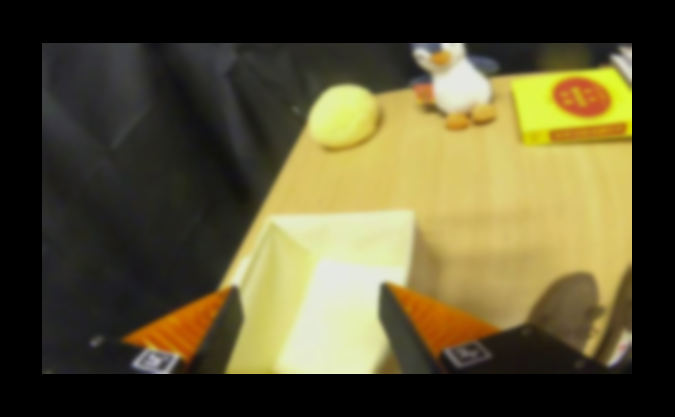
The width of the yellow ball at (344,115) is 165 millimetres.
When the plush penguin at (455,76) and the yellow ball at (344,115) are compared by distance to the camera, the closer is the plush penguin.
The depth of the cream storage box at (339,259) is 434 millimetres.
